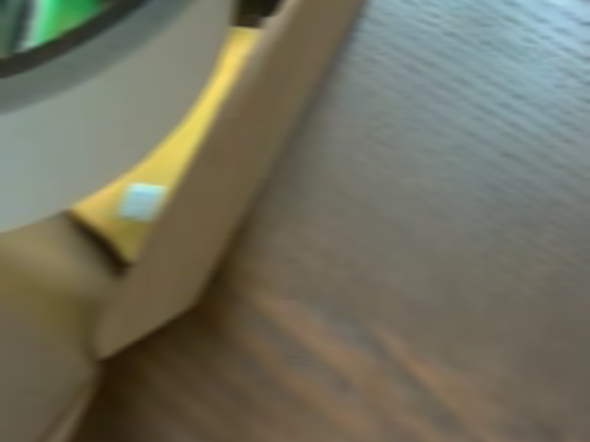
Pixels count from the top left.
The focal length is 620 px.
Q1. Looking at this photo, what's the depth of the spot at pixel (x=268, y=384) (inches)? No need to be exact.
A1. 9

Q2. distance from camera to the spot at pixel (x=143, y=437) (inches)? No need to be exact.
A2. 9

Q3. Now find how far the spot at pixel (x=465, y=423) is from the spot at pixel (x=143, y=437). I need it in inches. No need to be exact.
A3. 5

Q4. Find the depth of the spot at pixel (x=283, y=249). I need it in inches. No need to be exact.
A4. 9

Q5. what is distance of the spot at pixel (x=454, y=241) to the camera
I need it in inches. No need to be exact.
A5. 9

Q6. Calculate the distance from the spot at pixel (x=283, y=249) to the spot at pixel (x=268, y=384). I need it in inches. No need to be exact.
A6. 2

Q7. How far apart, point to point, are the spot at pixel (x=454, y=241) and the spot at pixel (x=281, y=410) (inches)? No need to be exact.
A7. 3

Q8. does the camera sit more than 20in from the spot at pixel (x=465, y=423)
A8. nope

